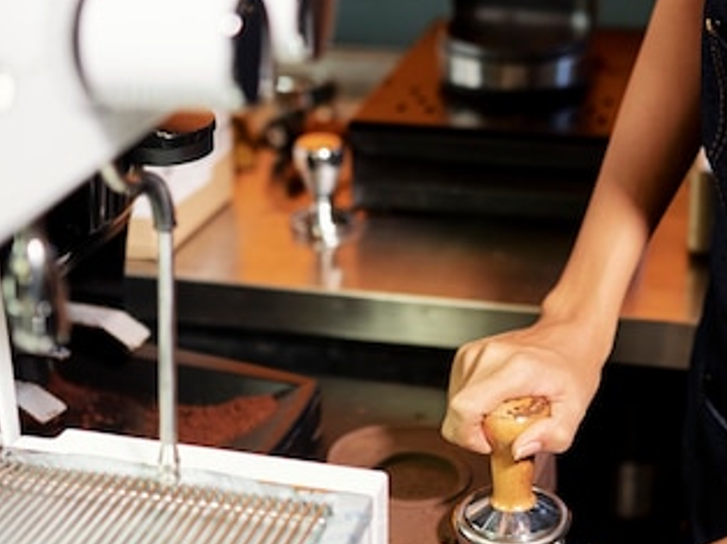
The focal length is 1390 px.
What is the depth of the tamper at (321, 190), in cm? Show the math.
Opposite edges: (323, 131), (325, 250)
Physical size ≈ 12.9 cm
Size in pixels = √((325 - 323)² + (250 - 131)²) = 119 px
Depth = focal length × physical size / size in pixels = 1390 × 12.9 / 119 = 150.7 cm
